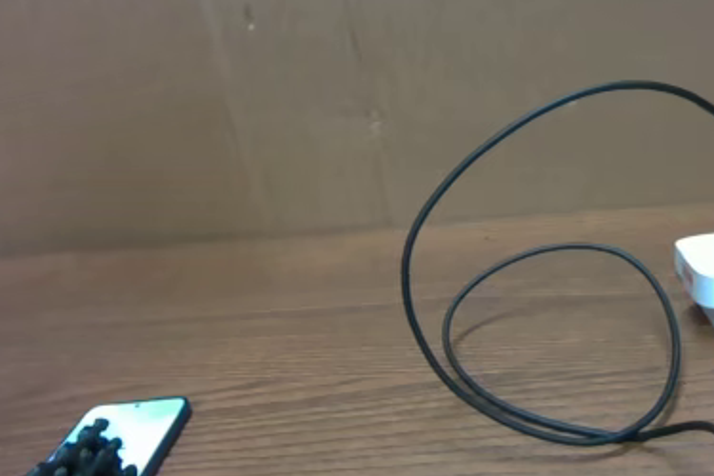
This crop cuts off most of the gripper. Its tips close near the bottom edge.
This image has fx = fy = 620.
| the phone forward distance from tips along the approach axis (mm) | 243 |
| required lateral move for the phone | left |
